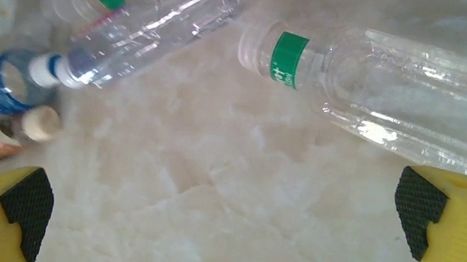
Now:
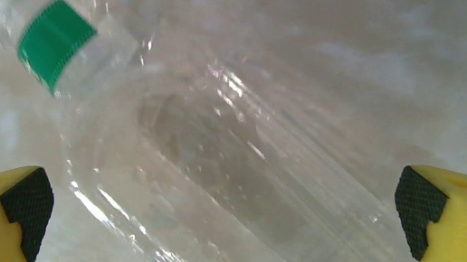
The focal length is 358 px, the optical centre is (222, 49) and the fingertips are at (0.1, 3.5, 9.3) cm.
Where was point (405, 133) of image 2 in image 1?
out of view
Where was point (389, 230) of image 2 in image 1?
out of view
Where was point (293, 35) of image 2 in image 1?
[416, 23]
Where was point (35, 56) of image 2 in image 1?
[283, 63]
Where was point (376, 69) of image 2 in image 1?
out of view
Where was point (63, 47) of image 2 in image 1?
[293, 57]
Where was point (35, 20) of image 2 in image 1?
[274, 50]
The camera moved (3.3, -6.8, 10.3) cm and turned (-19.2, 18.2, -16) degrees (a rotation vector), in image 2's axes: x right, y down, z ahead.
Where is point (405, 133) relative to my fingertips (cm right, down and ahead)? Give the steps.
Same point in image 1: out of view, so can't triangulate
Depth by eye ≈ 14.1 cm
Right of the camera = (x - centre x) · depth / focal length = (405 - 222) · 14.1 / 358 = 7.2 cm
Down from the camera = (y - centre y) · depth / focal length = (133 - 49) · 14.1 / 358 = 3.3 cm
From the fingertips = (right, down, depth) - fingertips = (7.2, 3.3, 14.1) - (0.1, 3.5, 9.3) = (7.1, -0.2, 4.8) cm
Between the fingers? no
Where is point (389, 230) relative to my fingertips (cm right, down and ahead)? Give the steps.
Same point in image 1: out of view, so can't triangulate
Depth by eye ≈ 14.0 cm
Right of the camera = (x - centre x) · depth / focal length = (389 - 222) · 14.0 / 358 = 6.5 cm
Down from the camera = (y - centre y) · depth / focal length = (230 - 49) · 14.0 / 358 = 7.1 cm
From the fingertips = (right, down, depth) - fingertips = (6.5, 7.1, 14.0) - (0.1, 3.5, 9.3) = (6.4, 3.6, 4.7) cm
Between the fingers? no
